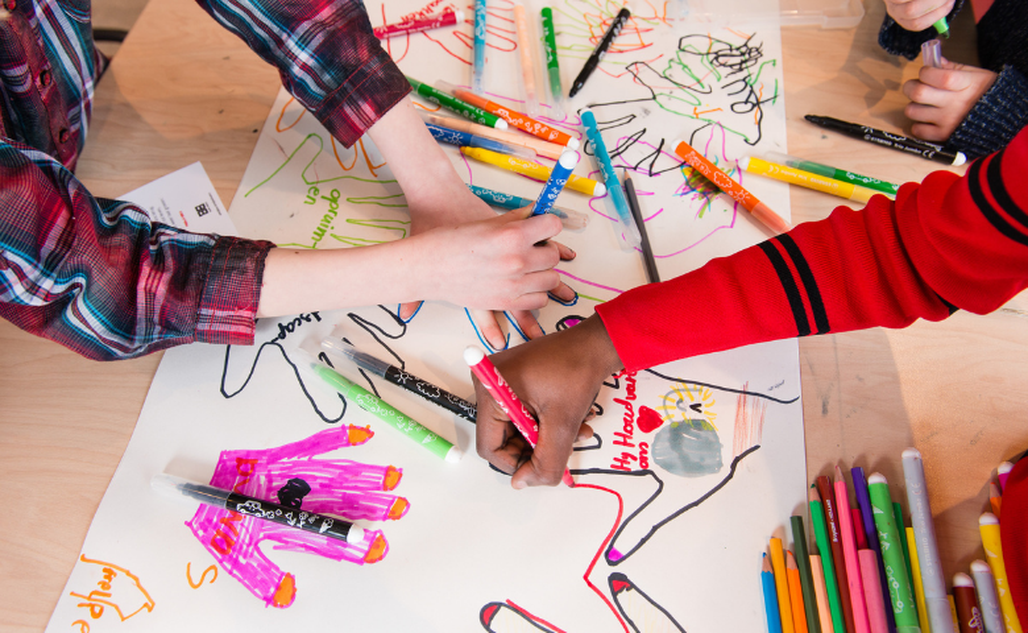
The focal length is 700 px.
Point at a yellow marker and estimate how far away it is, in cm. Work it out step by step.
Position in the image: (533, 170)
Opposite edges: (460, 148), (605, 191)
Size in pixels = sqrt((605 - 460)^2 + (191 - 148)^2) = 151 px
Actual size: about 13.5 cm
Depth = focal length * actual size / size in pixels = 700 * 13.5 / 151 = 62.6 cm
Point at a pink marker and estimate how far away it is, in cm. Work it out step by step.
Position in the image: (506, 398)
Opposite edges: (468, 347), (573, 487)
Size in pixels = sqrt((573 - 468)^2 + (487 - 347)^2) = 175 px
Actual size: about 11.0 cm
Depth = focal length * actual size / size in pixels = 700 * 11.0 / 175 = 44.0 cm
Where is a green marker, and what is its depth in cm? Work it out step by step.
Position in the image: (385, 412)
Opposite edges: (301, 360), (459, 459)
Size in pixels = sqrt((459 - 301)^2 + (459 - 360)^2) = 186 px
Actual size: about 14.0 cm
Depth = focal length * actual size / size in pixels = 700 * 14.0 / 186 = 52.7 cm
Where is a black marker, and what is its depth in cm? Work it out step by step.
Position in the image: (258, 509)
Opposite edges: (150, 480), (361, 536)
Size in pixels = sqrt((361 - 150)^2 + (536 - 480)^2) = 218 px
Actual size: about 15.4 cm
Depth = focal length * actual size / size in pixels = 700 * 15.4 / 218 = 49.4 cm
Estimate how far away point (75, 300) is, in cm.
47.5
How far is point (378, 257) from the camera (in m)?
0.527
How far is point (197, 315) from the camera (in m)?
0.511
